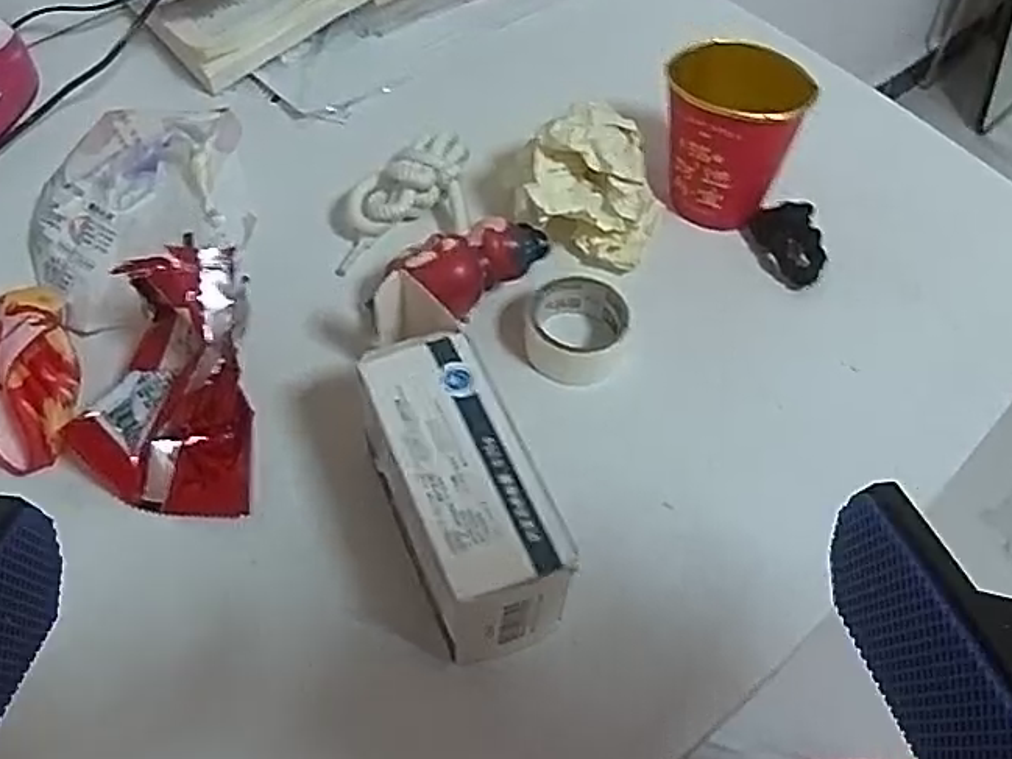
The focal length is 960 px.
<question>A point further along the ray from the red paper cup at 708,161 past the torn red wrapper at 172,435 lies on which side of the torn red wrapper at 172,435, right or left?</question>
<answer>left</answer>
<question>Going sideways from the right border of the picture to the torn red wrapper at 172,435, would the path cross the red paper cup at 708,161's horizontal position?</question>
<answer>yes</answer>
